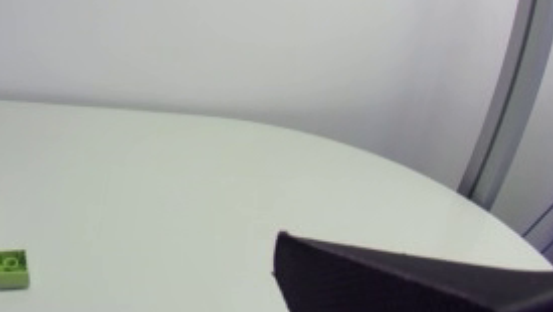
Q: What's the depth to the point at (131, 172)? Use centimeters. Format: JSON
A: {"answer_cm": 56.7}
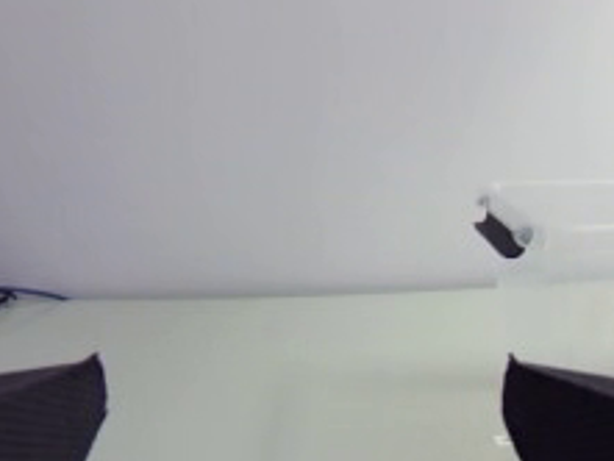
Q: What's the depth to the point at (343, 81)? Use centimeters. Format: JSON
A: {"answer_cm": 75.8}
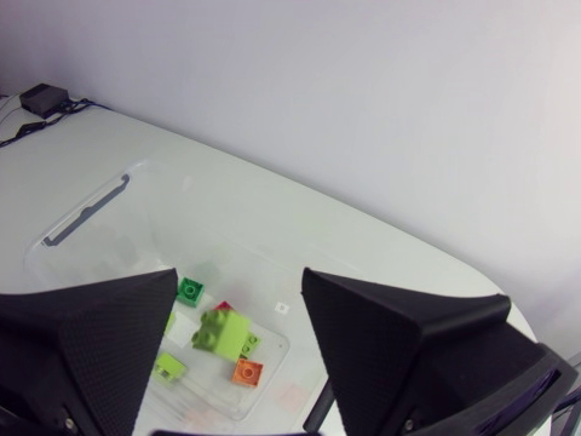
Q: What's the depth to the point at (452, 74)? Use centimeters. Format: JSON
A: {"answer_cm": 33.1}
